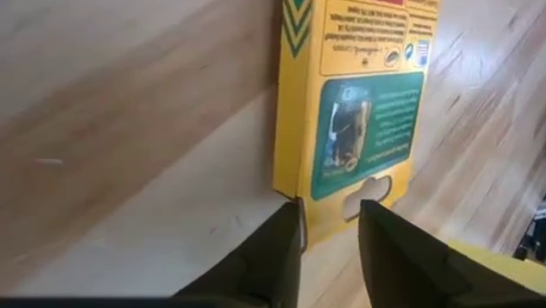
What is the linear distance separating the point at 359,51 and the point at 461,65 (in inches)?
4.57

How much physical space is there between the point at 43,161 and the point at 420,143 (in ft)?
0.519

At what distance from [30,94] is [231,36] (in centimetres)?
4.3

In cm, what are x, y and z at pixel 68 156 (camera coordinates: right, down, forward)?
(-3.8, 0.1, 7.4)

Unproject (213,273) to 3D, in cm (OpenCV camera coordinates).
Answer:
(-1.0, 2.0, 6.6)

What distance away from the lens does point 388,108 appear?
120 millimetres

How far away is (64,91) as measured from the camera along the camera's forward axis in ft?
0.228

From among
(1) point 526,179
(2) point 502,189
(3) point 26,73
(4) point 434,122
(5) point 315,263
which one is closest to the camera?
(3) point 26,73

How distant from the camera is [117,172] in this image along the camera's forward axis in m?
0.081

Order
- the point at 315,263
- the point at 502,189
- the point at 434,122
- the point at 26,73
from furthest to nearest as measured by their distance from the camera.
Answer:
1. the point at 502,189
2. the point at 434,122
3. the point at 315,263
4. the point at 26,73

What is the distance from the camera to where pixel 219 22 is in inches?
3.40

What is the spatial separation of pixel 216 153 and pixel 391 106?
59mm

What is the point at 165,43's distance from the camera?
3.12 inches

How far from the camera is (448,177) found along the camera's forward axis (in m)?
0.229

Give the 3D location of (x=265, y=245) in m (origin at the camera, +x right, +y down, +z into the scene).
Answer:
(-0.001, 0.018, 0.077)

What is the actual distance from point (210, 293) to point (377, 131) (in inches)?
3.08

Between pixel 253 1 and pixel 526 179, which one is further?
pixel 526 179

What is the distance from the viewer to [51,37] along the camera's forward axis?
6.6 centimetres

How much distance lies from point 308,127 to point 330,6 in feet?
0.096

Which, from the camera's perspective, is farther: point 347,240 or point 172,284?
point 347,240

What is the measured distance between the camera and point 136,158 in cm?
8.3

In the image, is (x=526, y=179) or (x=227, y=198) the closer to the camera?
(x=227, y=198)

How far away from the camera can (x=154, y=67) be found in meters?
0.079
